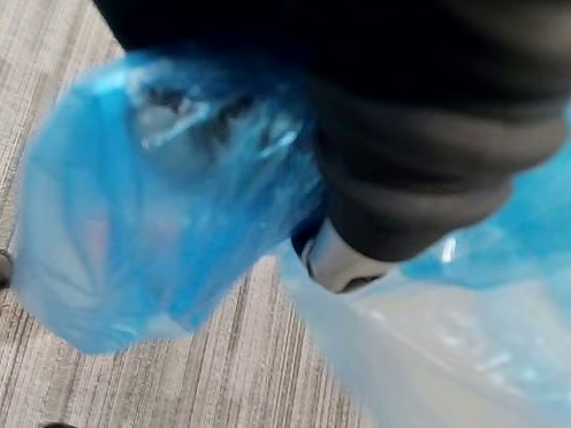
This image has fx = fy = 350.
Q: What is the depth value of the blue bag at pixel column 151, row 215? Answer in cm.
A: Maybe 9.8 centimetres.
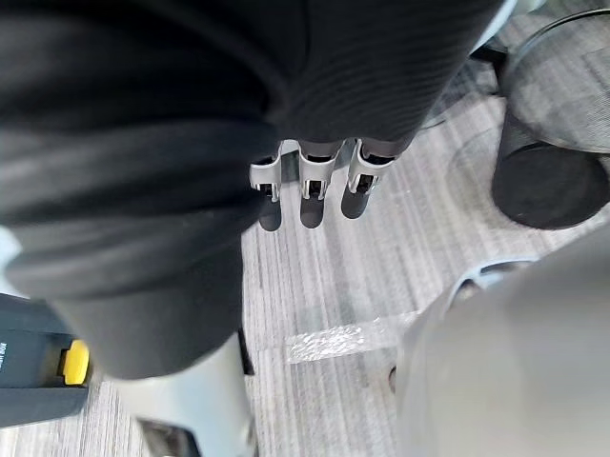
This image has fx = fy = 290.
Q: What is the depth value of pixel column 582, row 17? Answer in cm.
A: Maybe 57.1 centimetres.
